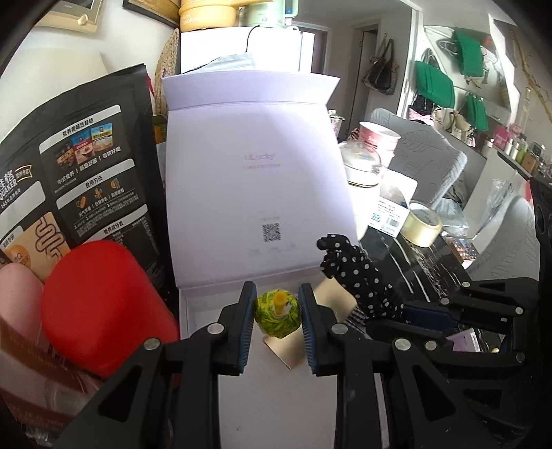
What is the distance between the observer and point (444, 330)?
9.3 centimetres

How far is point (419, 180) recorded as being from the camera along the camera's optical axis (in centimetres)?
50.3

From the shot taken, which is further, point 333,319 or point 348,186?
point 348,186

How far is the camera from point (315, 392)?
180 millimetres

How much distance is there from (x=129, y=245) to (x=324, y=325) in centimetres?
19.3

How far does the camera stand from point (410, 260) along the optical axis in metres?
0.334

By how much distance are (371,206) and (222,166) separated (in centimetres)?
22.4

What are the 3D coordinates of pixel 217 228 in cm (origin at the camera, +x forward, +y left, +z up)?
(21.8, 6.1, 0.5)

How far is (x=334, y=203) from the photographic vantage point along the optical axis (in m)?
0.252

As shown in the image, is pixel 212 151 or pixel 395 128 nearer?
pixel 212 151

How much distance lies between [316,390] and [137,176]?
0.283 metres

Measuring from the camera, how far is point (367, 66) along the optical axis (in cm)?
186.7

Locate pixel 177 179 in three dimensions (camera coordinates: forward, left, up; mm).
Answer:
(213, 108, 60)

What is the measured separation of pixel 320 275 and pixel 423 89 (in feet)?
5.873

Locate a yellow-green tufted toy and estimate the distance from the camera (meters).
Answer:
[276, 313], 0.099 meters

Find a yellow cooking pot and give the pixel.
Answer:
(206,15)

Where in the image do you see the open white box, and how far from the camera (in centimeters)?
[276, 397], 17.5 centimeters

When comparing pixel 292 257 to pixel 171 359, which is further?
pixel 292 257

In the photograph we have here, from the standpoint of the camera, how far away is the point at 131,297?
106 millimetres

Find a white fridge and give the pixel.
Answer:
[241, 48]

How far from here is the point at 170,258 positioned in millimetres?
238
